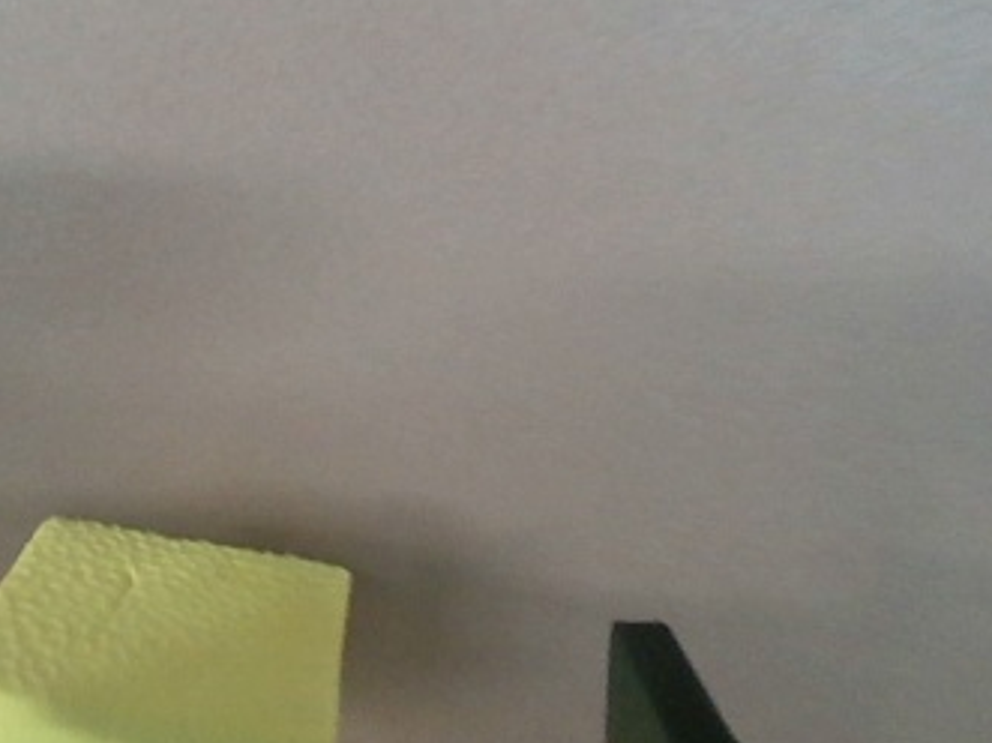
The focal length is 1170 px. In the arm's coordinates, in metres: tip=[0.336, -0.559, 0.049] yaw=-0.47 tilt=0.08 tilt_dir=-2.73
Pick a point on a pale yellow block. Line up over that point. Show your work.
Pale yellow block: at (136, 705)
Where the gripper would land: (302, 524)
Gap right in the picture: about -0.019 m
Gap up in the picture: about -0.002 m
Picture right, in the arm's axes = (cos(yaw), sin(yaw)) = (cos(-0.47), sin(-0.47)) = (0.892, -0.453)
Picture up, in the arm's axes = (-sin(yaw), cos(yaw)) = (0.453, 0.892)
Move = gap right * picture right + gap up * picture up = -0.019 * (0.892, -0.453) + (-0.002) * (0.453, 0.892) = (-0.018, 0.007) m
New position = tip + move = (0.336, -0.559) + (-0.018, 0.007) = (0.318, -0.552) m
Length of the move = sqrt((-0.018)^2 + 0.007^2) = 0.019 m
Lined up already (within 0.02 m)? 0.019 < 0.02, so yes
